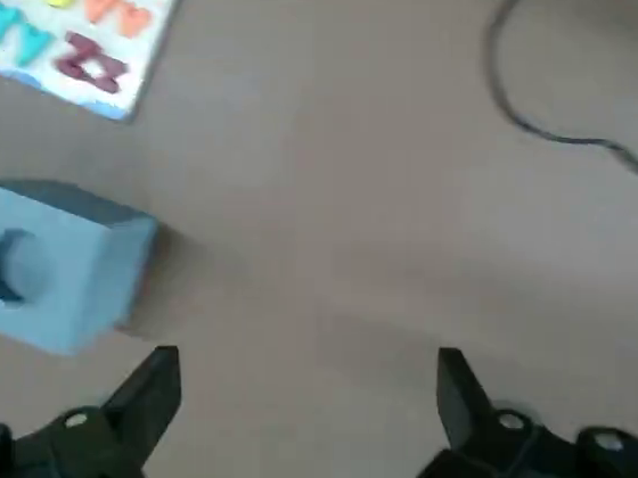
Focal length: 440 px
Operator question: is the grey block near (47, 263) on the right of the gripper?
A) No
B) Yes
A

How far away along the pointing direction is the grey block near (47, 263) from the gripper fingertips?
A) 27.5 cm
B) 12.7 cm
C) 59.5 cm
B

